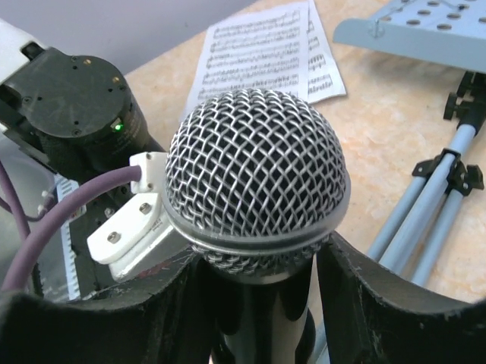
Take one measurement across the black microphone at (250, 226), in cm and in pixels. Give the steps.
Actual size ~ 4.7 cm
Edge pixels: (173, 226), (336, 226)
Apparent size = 336 - 173 = 163 px
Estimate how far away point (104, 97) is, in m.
0.18
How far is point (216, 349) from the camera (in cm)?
13.6
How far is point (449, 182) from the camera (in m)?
0.34
